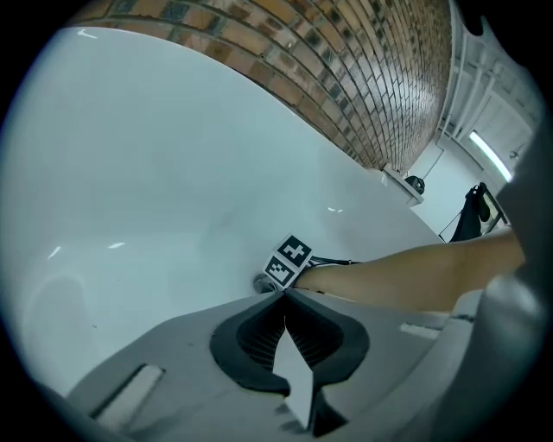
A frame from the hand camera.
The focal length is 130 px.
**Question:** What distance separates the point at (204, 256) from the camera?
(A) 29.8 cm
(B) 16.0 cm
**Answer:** (A)

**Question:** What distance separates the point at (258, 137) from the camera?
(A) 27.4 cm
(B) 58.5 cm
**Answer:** (A)

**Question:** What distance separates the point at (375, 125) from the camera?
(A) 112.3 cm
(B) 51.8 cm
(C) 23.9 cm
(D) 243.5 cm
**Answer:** (B)

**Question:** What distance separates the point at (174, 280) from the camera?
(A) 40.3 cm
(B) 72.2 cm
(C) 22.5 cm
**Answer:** (C)

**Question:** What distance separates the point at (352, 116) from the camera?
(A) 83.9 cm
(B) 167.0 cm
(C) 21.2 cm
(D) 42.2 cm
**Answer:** (D)

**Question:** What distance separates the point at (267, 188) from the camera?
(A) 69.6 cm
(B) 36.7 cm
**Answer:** (B)

